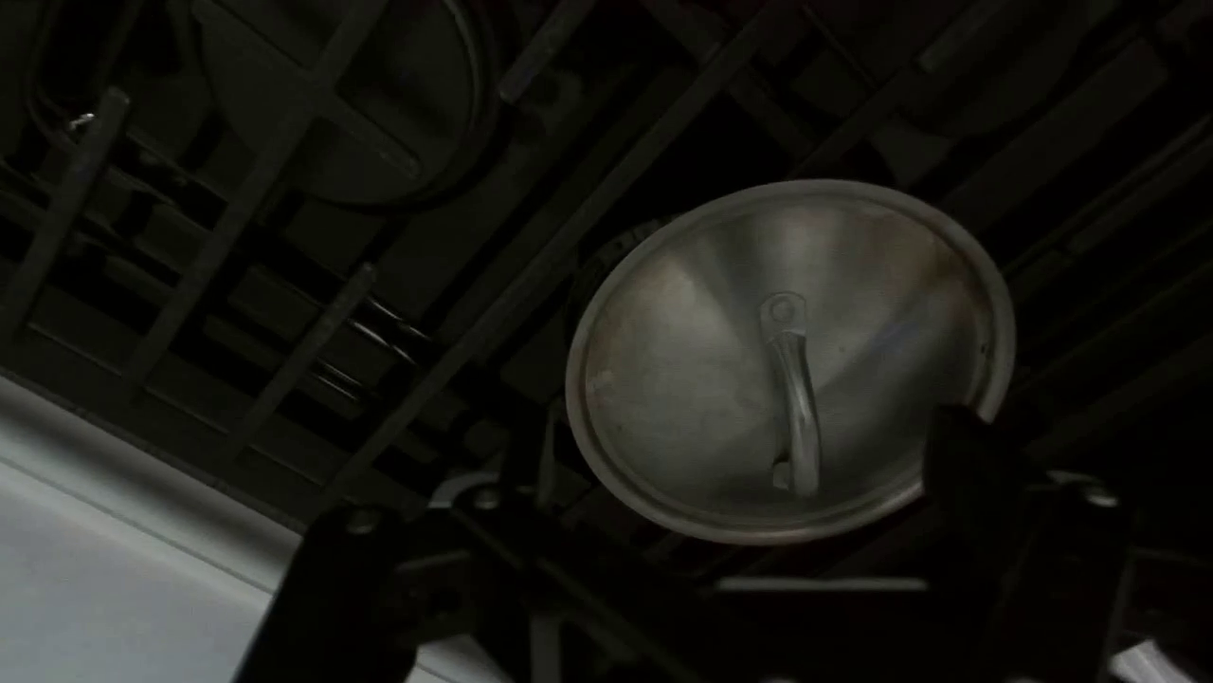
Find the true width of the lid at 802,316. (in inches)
7.3 inches
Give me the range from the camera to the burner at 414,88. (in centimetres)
26.6 centimetres
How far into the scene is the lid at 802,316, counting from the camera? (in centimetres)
28.4 centimetres
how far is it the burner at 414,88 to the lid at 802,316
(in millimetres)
177 millimetres
